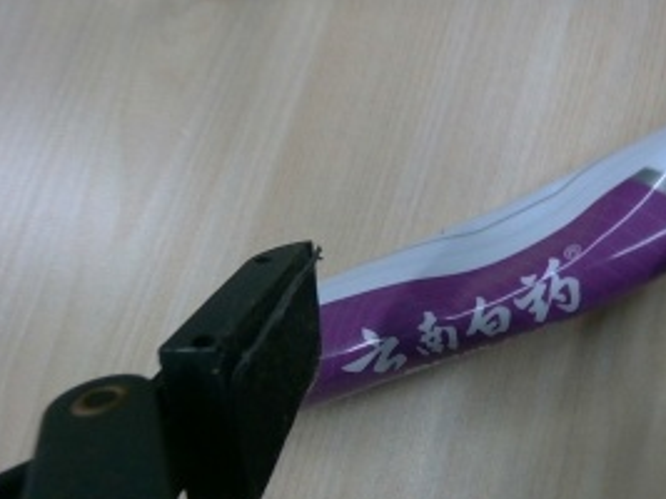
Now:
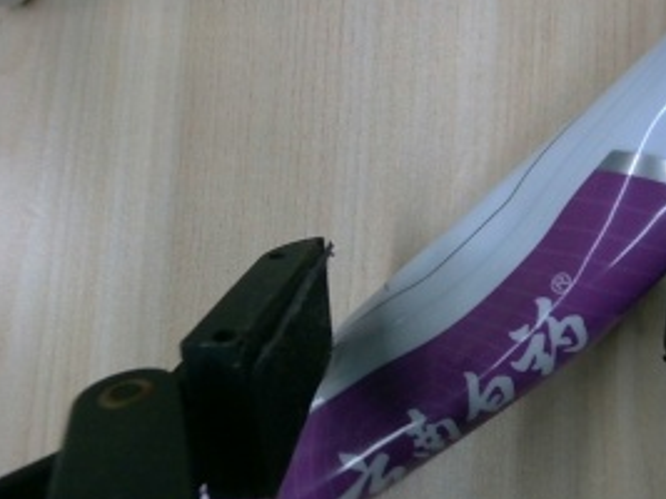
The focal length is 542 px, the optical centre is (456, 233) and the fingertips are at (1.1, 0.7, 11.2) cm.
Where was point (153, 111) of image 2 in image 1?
[288, 74]
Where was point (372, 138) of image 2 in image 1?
[446, 117]
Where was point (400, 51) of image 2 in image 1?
[483, 56]
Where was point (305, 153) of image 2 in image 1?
[393, 121]
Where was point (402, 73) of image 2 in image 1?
[481, 73]
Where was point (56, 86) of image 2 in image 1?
[225, 47]
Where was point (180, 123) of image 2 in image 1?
[306, 86]
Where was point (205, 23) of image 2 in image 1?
[344, 17]
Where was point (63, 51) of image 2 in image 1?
[237, 24]
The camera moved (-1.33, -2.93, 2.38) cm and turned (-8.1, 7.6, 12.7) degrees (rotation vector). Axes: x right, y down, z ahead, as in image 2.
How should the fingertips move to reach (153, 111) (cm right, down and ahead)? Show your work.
Same point in image 1: (288, 74)
Lens distortion: small
Corrected for the turn = (288, 74) rotated by (8.1, -7.6, -12.7) degrees = (151, 30)
Parallax in y = 30 - 111 = -81 px
Pixels from centre = 30 - 233 = -203 px
Depth = (focal length * move down - pixels from centre * move ahead) / parallax = (542 * (-2.93) - (-203) * 2.38) / (-81) = (-1588.06 - (-483.14)) / (-81) = -1104.92 / (-81) = 13.6 cm
Right of the camera = (x - centre x) * depth / focal length = (153 - 456) * 13.6 / 542 = -7.6 cm
Down from the camera = (y - centre y) * depth / focal length = (111 - 233) * 13.6 / 542 = -3.1 cm
Offset = (right, down, depth) - fingertips = (-7.6, -3.1, 13.6) - (1.1, 0.7, 11.2) = (-8.7, -3.8, 2.4) cm
If I closed now, would that point be between the fingertips? no
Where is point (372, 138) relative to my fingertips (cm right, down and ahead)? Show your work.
Same point in image 1: (446, 117)
Lens distortion: small
Corrected for the turn = (446, 117) rotated by (8.1, -7.6, -12.7) degrees = (336, 46)
Parallax in y = 46 - 138 = -92 px
Pixels from centre = 46 - 233 = -187 px
Depth = (focal length * move down - pixels from centre * move ahead) / parallax = (542 * (-2.93) - (-187) * 2.38) / (-92) = (-1588.06 - (-445.06)) / (-92) = -1143 / (-92) = 12.4 cm
Right of the camera = (x - centre x) * depth / focal length = (372 - 456) * 12.4 / 542 = -1.9 cm
Down from the camera = (y - centre y) * depth / focal length = (138 - 233) * 12.4 / 542 = -2.2 cm
Offset = (right, down, depth) - fingertips = (-1.9, -2.2, 12.4) - (1.1, 0.7, 11.2) = (-3.0, -2.9, 1.2) cm
If I closed now, would that point be between the fingertips? no
